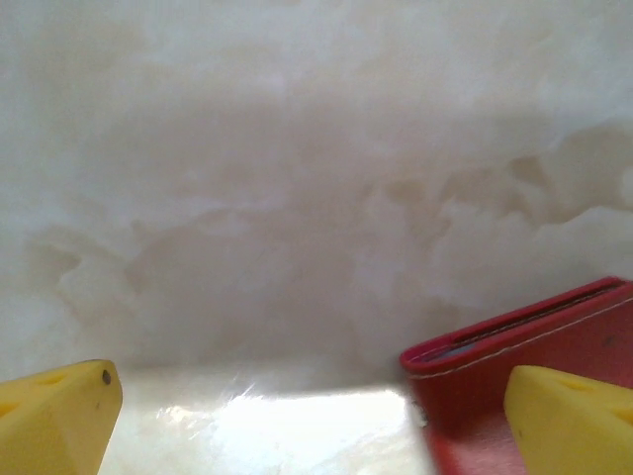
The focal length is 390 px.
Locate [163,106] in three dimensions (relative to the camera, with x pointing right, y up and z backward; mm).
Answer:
(-38, 35, -101)

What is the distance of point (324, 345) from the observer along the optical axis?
0.365ft

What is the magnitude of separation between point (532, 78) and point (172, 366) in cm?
13.0

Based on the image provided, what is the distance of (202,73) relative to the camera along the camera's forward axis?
0.331 feet

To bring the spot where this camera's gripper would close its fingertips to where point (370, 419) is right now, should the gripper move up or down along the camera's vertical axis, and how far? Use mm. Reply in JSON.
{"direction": "down", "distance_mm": 19}

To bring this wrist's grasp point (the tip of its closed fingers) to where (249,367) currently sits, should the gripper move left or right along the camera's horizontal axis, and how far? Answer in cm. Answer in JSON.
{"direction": "left", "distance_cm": 1.8}

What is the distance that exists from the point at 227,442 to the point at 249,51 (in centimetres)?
10.9

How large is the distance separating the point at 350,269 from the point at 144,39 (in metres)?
0.081

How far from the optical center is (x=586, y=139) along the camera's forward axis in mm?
112

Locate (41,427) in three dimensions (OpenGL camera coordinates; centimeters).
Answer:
(-4.7, -3.3, -6.8)

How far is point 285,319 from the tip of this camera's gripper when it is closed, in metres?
0.021

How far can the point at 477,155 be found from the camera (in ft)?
0.360

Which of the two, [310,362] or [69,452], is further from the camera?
[310,362]

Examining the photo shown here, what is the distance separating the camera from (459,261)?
0.112 metres

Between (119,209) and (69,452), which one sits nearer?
(69,452)

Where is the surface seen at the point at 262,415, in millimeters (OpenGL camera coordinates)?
(-14, -50, -112)

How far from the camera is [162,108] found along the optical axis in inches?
3.97

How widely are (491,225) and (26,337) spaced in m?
0.133

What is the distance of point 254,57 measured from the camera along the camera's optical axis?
0.102 m

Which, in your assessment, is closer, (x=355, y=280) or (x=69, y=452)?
(x=69, y=452)

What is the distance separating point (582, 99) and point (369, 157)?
65 mm

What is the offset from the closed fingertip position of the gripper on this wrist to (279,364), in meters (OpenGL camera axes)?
(-0.010, -0.001, -0.017)

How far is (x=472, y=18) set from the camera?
0.106m

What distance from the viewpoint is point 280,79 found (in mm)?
103

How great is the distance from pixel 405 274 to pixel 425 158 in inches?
1.30
